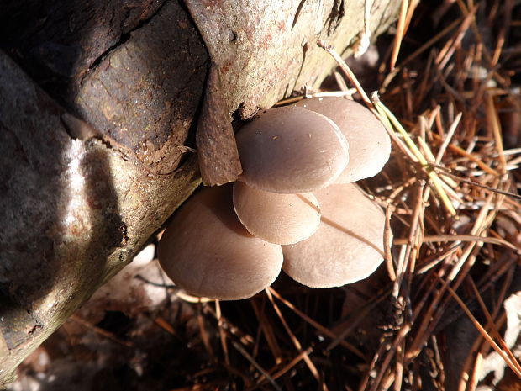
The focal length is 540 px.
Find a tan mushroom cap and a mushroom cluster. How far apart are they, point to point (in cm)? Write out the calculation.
Tan mushroom cap: pixel (216, 250), depth ≈ 21.2 cm
Mushroom cluster: pixel (286, 205), depth ≈ 20.5 cm
Gap across the image ≈ 3.2 cm
Depth gap = 21.2 - 20.5 = 0.7 cm
Distance = √(gap across the image² + depth gap²) = √(3.2² + 0.7²) = 3.3 cm
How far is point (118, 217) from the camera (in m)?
0.18
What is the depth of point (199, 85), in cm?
17.8
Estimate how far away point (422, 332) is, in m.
0.23
